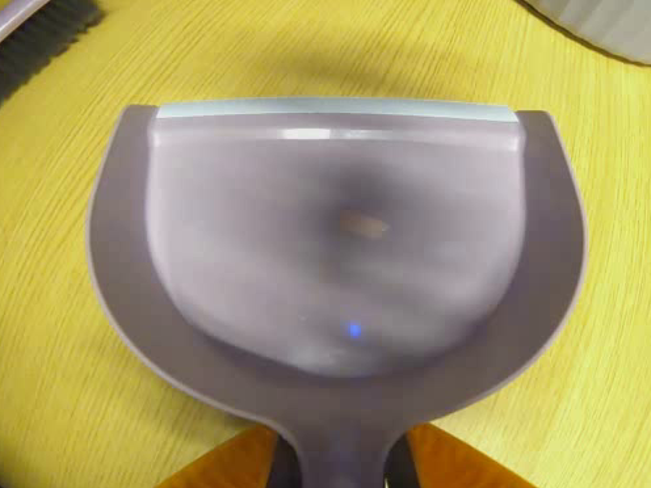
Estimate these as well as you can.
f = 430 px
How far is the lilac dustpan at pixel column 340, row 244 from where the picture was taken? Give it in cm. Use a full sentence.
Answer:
The distance from the camera to the lilac dustpan at pixel column 340, row 244 is 17.0 centimeters.
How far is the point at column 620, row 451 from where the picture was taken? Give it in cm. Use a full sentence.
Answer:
The distance from the camera to the point at column 620, row 451 is 15.3 centimeters.
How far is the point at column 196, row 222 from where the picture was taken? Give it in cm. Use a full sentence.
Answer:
The distance from the camera to the point at column 196, row 222 is 17.3 centimeters.
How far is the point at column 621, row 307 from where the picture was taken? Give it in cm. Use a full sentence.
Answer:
The distance from the camera to the point at column 621, row 307 is 17.7 centimeters.
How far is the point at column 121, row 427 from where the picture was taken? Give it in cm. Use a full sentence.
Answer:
The distance from the camera to the point at column 121, row 427 is 16.7 centimeters.
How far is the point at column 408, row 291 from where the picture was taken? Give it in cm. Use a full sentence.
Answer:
The distance from the camera to the point at column 408, row 291 is 16.4 centimeters.
